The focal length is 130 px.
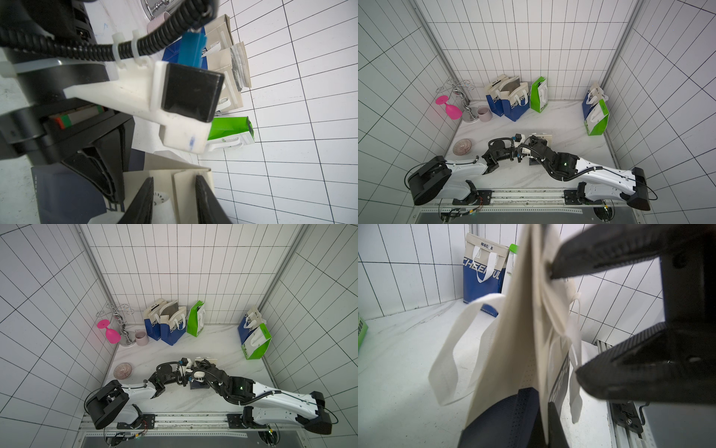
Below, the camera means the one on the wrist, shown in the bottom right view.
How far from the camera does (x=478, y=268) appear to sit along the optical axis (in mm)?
502

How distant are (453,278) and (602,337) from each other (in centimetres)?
75.7

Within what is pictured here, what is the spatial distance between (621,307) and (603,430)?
0.460 metres

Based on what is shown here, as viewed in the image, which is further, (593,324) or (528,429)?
(593,324)

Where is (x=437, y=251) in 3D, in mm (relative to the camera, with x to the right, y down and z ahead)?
(-418, -310, 492)

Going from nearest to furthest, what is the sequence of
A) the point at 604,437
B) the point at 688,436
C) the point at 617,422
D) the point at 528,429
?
the point at 528,429 < the point at 604,437 < the point at 617,422 < the point at 688,436

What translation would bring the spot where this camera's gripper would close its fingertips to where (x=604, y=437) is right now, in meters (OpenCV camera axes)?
(0.131, 0.152, 0.173)

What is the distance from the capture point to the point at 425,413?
8.54 inches

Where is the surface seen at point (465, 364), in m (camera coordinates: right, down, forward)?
(-0.195, 0.067, 0.314)

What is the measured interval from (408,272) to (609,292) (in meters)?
0.756

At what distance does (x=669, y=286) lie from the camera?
0.267 feet

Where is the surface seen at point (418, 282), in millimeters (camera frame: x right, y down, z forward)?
(-469, -189, 470)

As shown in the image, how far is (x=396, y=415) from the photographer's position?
205 millimetres

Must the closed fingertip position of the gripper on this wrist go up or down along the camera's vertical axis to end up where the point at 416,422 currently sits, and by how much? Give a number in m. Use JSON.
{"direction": "down", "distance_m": 0.080}

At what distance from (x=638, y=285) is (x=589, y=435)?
1.746 ft

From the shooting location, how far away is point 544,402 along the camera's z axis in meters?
0.081

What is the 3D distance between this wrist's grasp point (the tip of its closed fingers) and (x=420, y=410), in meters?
0.255

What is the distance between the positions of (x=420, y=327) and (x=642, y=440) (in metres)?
0.651

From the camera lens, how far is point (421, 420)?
0.208 m

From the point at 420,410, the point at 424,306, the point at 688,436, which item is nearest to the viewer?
the point at 420,410

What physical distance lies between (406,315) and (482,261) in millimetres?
307

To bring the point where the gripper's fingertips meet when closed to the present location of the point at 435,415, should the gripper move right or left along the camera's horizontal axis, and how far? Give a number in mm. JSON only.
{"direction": "left", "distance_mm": 187}

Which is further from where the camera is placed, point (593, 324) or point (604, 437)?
point (593, 324)

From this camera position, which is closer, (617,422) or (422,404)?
(422,404)

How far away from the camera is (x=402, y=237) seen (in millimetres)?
394

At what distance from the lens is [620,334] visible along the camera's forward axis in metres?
0.594

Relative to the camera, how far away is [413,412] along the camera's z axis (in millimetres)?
213
